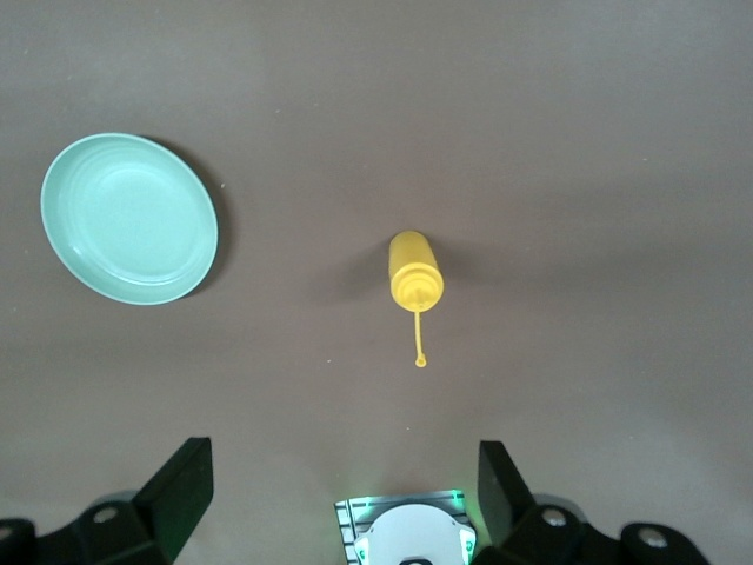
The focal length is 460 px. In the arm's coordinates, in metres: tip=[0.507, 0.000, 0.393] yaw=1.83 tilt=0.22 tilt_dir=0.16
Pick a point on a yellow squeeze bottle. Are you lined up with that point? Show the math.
Yellow squeeze bottle: pixel (417, 285)
Where the gripper would land: (373, 225)
Gap right in the image ≈ 0.041 m
Gap up in the image ≈ -0.024 m
Image right, in the arm's axes = (cos(yaw), sin(yaw)) = (cos(1.83), sin(1.83)) = (-0.256, 0.967)
Image up, in the arm's axes = (-sin(yaw), cos(yaw)) = (-0.967, -0.256)
Move = gap right · image right + gap up · image up = 0.041 · (-0.256, 0.967) + (-0.024) · (-0.967, -0.256) = (0.013, 0.046) m
New position = tip + move = (0.507, 0.000) + (0.013, 0.046) = (0.520, 0.046) m
Length of the move = √(0.013² + 0.046²) = 0.048 m
Lined up (within 0.02 m)? 0.048 ≥ 0.02, so no
